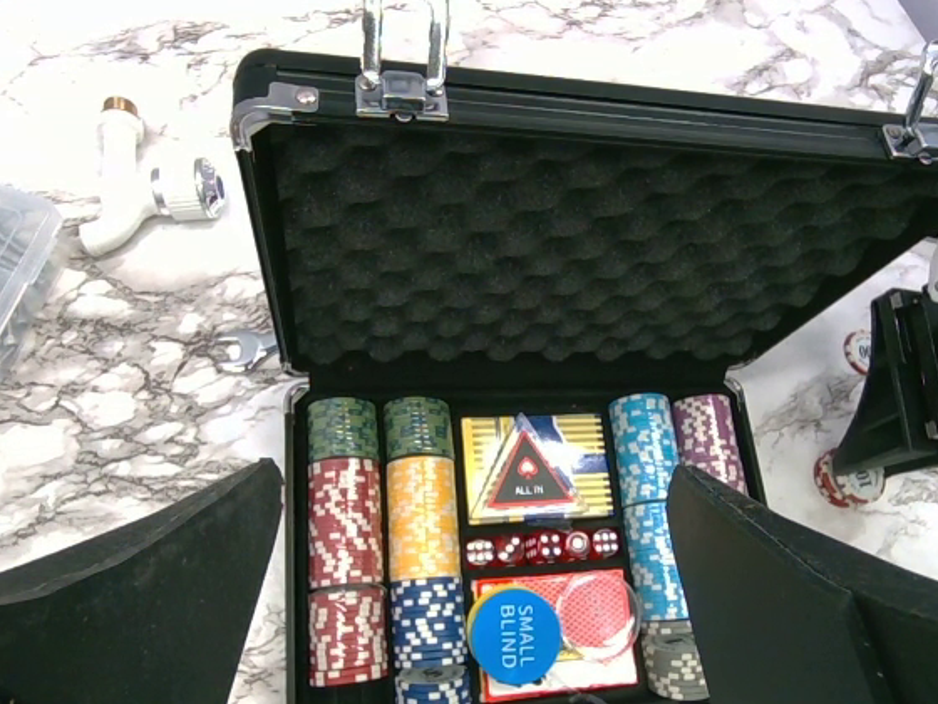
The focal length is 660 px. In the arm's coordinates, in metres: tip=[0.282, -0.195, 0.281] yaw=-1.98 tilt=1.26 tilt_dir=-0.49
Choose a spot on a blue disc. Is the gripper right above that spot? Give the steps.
Blue disc: pixel (525, 632)
Spot straight below the gripper: (394, 583)
Gap right in the picture ≈ 0.073 m
Gap up in the picture ≈ -0.025 m
Picture right, in the arm's axes = (cos(yaw), sin(yaw)) = (cos(-1.98), sin(-1.98)) = (-0.398, -0.917)
Picture up, in the arm's axes = (-sin(yaw), cos(yaw)) = (0.917, -0.398)
Move = gap right × picture right + gap up × picture up = 0.073 × (-0.398, -0.917) + (-0.025) × (0.917, -0.398) = (-0.052, -0.057) m
Target = tip + move = (0.282, -0.195) + (-0.052, -0.057) = (0.230, -0.252) m
Length of the move = √((-0.052)² + (-0.057)²) = 0.077 m
Lined up (within 0.02 m)? 0.077 ≥ 0.02, so no
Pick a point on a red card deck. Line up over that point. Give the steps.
Red card deck: pixel (588, 602)
Spot straight below the gripper: (394, 583)
Gap right in the picture ≈ 0.113 m
Gap up in the picture ≈ -0.008 m
Picture right, in the arm's axes = (cos(yaw), sin(yaw)) = (cos(-1.98), sin(-1.98)) = (-0.398, -0.917)
Picture up, in the arm's axes = (-sin(yaw), cos(yaw)) = (0.917, -0.398)
Move = gap right × picture right + gap up × picture up = 0.113 × (-0.398, -0.917) + (-0.008) × (0.917, -0.398) = (-0.052, -0.100) m
Target = tip + move = (0.282, -0.195) + (-0.052, -0.100) = (0.230, -0.295) m
Length of the move = √((-0.052)² + (-0.100)²) = 0.113 m
Lined up before the move (within 0.02 m)? 0.113 ≥ 0.02, so no
